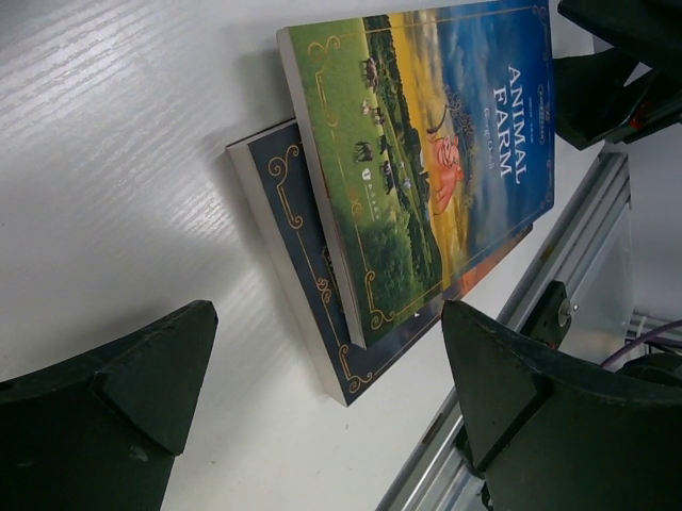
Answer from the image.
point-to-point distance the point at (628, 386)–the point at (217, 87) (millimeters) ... 165
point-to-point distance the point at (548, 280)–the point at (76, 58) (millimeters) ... 409
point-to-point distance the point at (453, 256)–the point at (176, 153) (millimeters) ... 151
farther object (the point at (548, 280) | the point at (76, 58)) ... point at (548, 280)
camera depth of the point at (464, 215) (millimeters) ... 233
